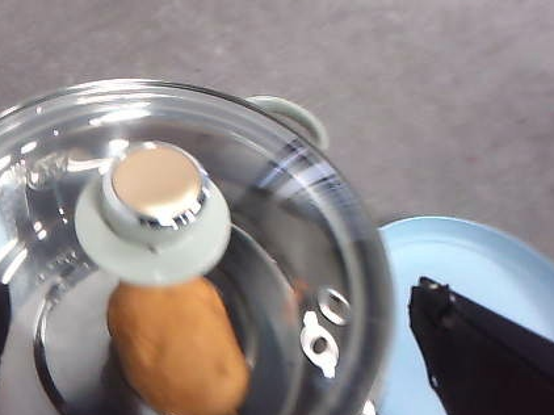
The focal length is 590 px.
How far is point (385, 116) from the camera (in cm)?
58.7
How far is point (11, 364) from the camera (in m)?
0.354
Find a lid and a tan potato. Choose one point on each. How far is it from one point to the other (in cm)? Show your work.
Lid: pixel (59, 414), depth ~ 34.9 cm
Tan potato: pixel (181, 356), depth ~ 30.3 cm
Offset across the image ~ 8.7 cm
Depth offset = 34.9 - 30.3 = 4.6 cm
Distance = sqrt(offset across the image**2 + depth offset**2) = sqrt(8.7**2 + 4.6**2) = 9.8 cm
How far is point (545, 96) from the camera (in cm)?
63.4
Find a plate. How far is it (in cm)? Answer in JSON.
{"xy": [490, 267], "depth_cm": 48.1}
